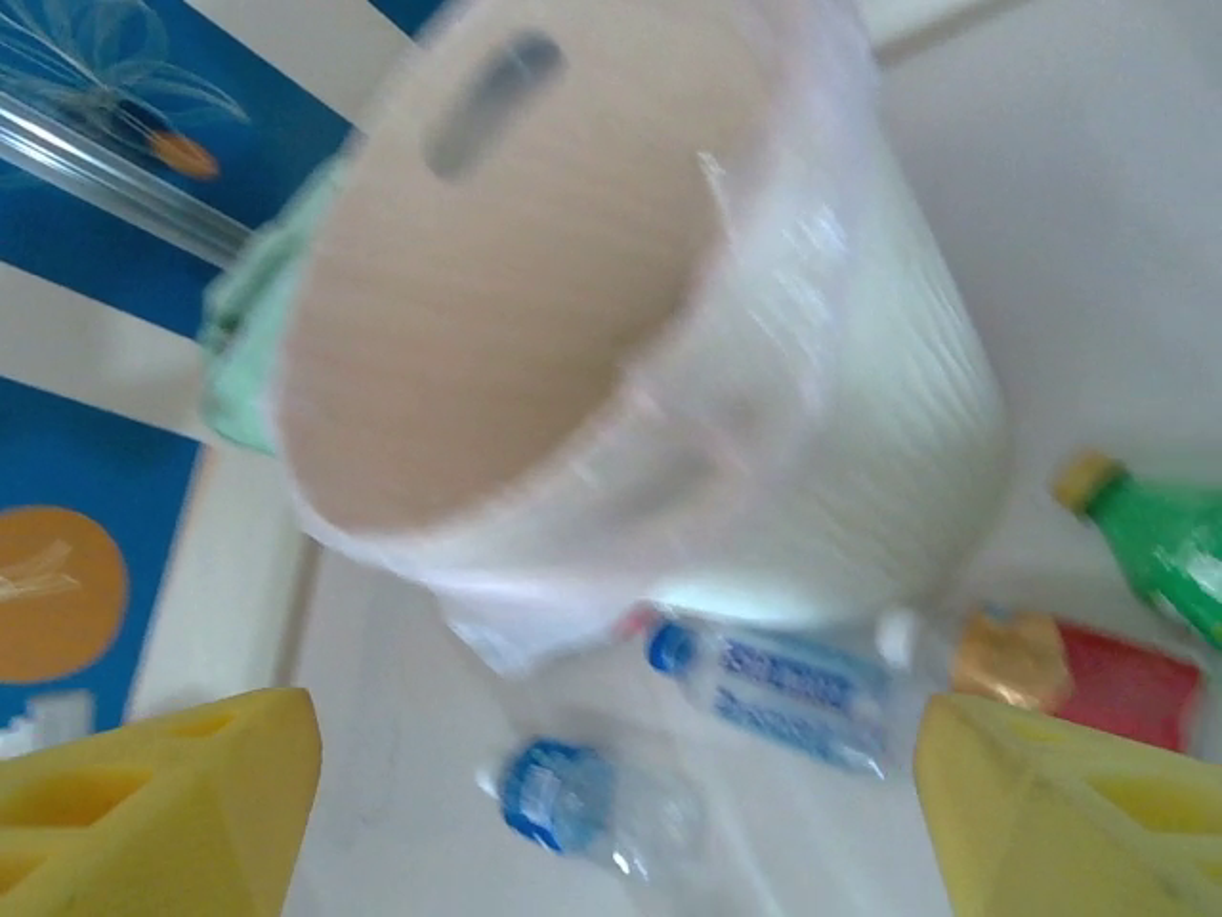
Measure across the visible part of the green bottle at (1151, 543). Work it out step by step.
Actual size ≈ 4.9 cm
Opposite edges: (1127, 582), (1190, 484)
Size in pixels = √((1190 - 1127)² + (582 - 484)²) = 117 px
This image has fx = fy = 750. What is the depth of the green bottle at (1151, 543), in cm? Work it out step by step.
Distance = focal length × actual size / size in pixels = 750 × 4.9 / 117 = 31.4 cm
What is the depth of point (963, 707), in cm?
8.5
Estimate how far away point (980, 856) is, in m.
0.080
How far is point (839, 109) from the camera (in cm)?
17.8
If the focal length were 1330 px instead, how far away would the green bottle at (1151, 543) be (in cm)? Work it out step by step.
Distance = focal length × actual size / size in pixels = 1330 × 4.9 / 117 = 55.7 cm
